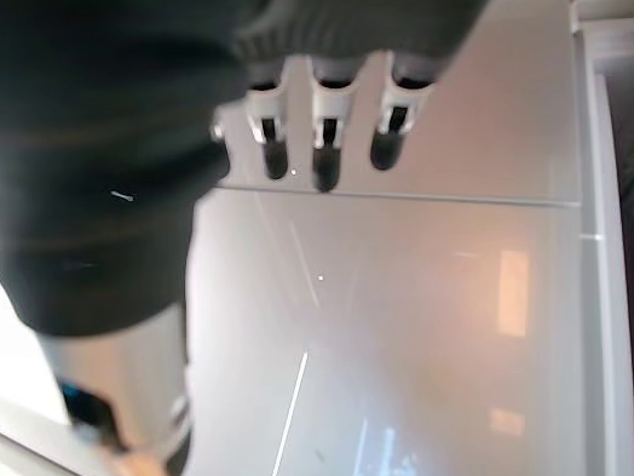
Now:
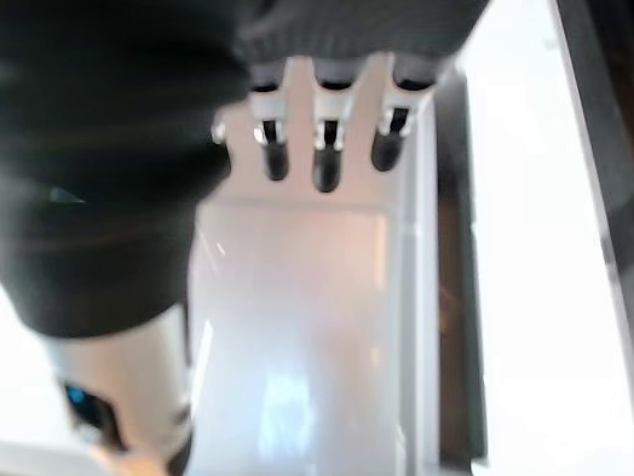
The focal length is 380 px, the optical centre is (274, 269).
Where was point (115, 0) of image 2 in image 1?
on the gripper
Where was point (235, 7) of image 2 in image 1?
on the gripper
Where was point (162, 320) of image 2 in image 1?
on the gripper
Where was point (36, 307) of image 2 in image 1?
on the gripper
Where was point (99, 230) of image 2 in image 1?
on the gripper
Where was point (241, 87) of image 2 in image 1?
on the gripper
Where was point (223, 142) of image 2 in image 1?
on the gripper
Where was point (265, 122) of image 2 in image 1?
on the gripper
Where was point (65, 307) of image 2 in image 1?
on the gripper
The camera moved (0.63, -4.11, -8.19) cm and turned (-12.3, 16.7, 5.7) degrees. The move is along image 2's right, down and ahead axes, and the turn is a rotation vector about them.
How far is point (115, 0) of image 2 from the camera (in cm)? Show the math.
In image 1: it moves with the camera, so can't triangulate
Estimated depth ≈ 4.7 cm
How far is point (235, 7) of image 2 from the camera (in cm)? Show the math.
In image 1: it moves with the camera, so can't triangulate
Estimated depth ≈ 6.0 cm
